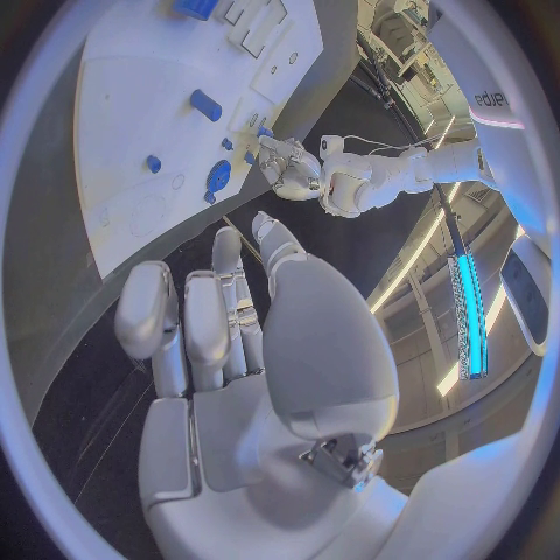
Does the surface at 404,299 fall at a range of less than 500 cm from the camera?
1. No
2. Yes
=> 2
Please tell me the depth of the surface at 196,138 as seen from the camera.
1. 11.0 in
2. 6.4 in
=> 2
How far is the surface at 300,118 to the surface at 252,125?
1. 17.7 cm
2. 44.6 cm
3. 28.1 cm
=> 3
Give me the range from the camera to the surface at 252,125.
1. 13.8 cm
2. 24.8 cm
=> 2
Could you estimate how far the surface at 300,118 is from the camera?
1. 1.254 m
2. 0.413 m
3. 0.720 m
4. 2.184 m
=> 2
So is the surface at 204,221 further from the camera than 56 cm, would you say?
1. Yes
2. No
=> 2
